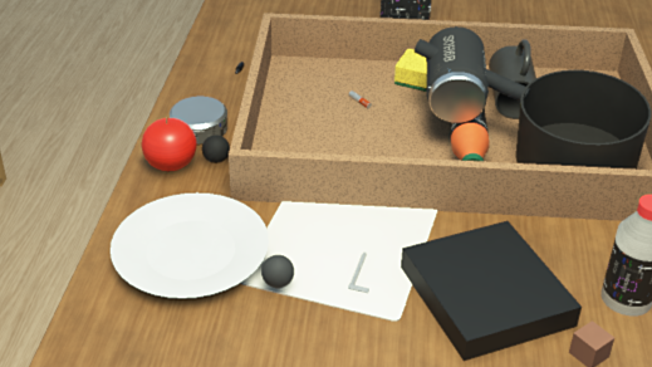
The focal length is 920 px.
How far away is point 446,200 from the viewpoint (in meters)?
1.216

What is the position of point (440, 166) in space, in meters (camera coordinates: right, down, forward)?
(0.146, -0.022, 1.183)

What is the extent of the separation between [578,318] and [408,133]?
0.417m

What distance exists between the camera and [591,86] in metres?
1.312

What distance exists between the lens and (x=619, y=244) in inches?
41.09

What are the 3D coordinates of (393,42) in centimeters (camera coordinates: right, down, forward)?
(11.2, -23.3, 151.2)

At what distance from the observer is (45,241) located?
235.6 cm

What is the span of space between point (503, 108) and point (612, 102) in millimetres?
169

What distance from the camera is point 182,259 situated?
1.134 m

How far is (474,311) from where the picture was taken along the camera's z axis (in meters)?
1.034

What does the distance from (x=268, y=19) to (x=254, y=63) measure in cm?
14.3

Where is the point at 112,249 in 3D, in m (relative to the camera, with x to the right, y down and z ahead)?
(-0.262, 0.081, 1.128)

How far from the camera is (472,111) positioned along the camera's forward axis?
50.38 inches

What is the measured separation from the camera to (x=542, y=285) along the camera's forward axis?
106.8 cm

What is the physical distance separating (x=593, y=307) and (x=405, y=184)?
10.98 inches

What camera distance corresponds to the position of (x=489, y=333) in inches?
39.67
